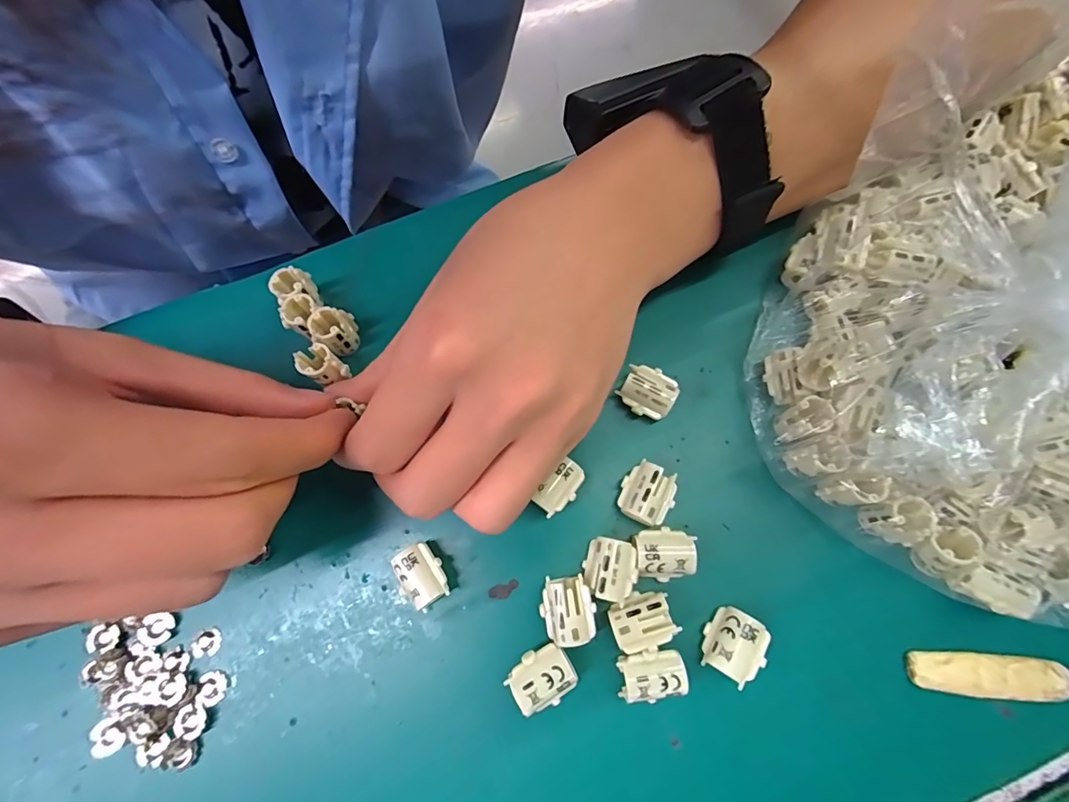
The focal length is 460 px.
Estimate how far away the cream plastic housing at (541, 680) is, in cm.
16.5
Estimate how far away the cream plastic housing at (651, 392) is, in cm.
19.6
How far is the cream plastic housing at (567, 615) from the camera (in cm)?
17.1
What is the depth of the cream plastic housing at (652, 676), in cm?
16.5
